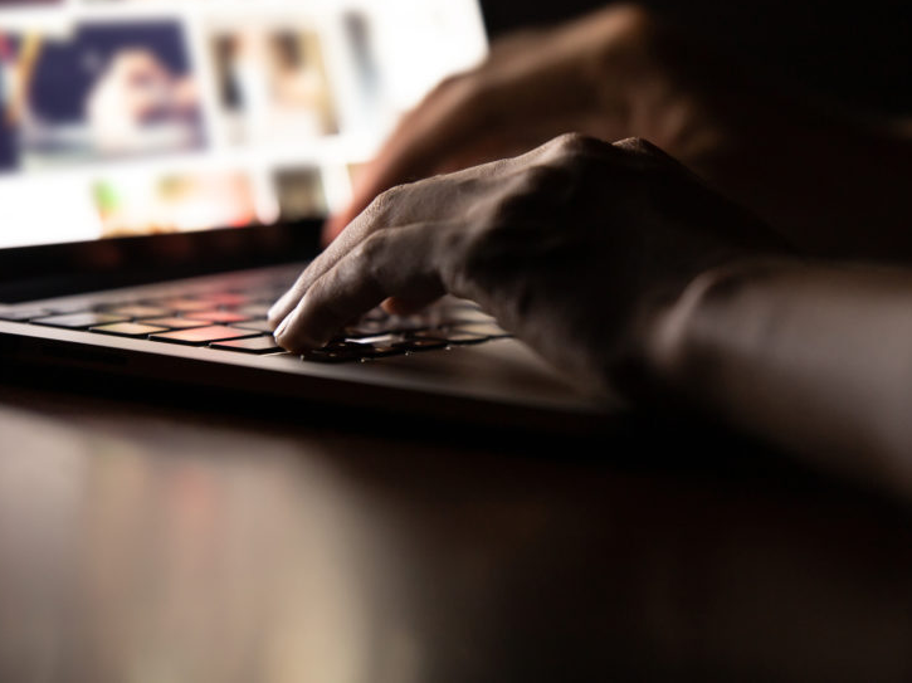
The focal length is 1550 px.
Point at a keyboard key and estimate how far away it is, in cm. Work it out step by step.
Location: (203, 336)
Edge pixels: (150, 338), (258, 335)
Apparent size = √((258 − 150)² + (338 − 335)²) = 108 px
Real size ≈ 2.8 cm
Distance = focal length × real size ÷ apparent size = 1550 × 2.8 ÷ 108 = 40.2 cm
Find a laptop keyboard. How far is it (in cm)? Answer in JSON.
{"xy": [253, 330], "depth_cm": 40.9}
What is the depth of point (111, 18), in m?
0.579
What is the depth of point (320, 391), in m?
0.342
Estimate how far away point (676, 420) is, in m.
0.319
